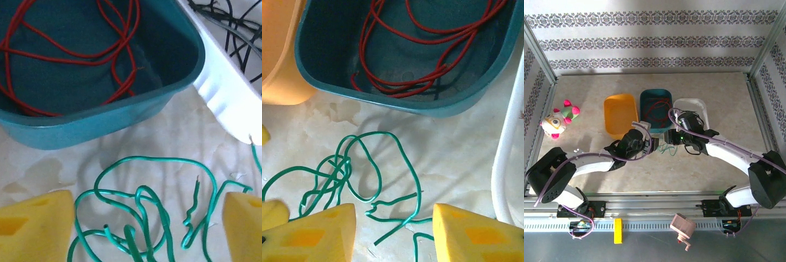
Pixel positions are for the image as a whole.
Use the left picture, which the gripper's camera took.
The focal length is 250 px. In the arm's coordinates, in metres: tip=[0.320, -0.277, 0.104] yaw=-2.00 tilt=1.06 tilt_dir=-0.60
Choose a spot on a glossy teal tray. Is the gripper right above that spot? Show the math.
Glossy teal tray: pixel (138, 103)
Where the gripper would land: (111, 233)
Gap right in the picture ≈ 0.000 m
Gap up in the picture ≈ 0.062 m
Picture right, in the arm's axes = (cos(yaw), sin(yaw)) = (cos(-2.00), sin(-2.00)) = (-0.416, -0.909)
Picture up, in the arm's axes = (-sin(yaw), cos(yaw)) = (0.909, -0.416)
Move = gap right × picture right + gap up × picture up = 0.000 × (-0.416, -0.909) + 0.062 × (0.909, -0.416) = (0.056, -0.026) m
Target = tip + move = (0.320, -0.277) + (0.056, -0.026) = (0.376, -0.303) m
Length of the move = √(0.056² + (-0.026)²) = 0.062 m
Lined up (within 0.02 m)? 0.062 ≥ 0.02, so no
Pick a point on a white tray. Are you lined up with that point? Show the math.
White tray: pixel (231, 106)
Where the gripper would land: (111, 233)
Gap right in the picture ≈ 0.088 m
Gap up in the picture ≈ 0.096 m
Picture right, in the arm's axes = (cos(yaw), sin(yaw)) = (cos(-2.00), sin(-2.00)) = (-0.416, -0.909)
Picture up, in the arm's axes = (-sin(yaw), cos(yaw)) = (0.909, -0.416)
Move = gap right × picture right + gap up × picture up = 0.088 × (-0.416, -0.909) + 0.096 × (0.909, -0.416) = (0.051, -0.120) m
Target = tip + move = (0.320, -0.277) + (0.051, -0.120) = (0.371, -0.397) m
Length of the move = √(0.051² + (-0.120)²) = 0.130 m
Lined up (within 0.02 m)? 0.130 ≥ 0.02, so no
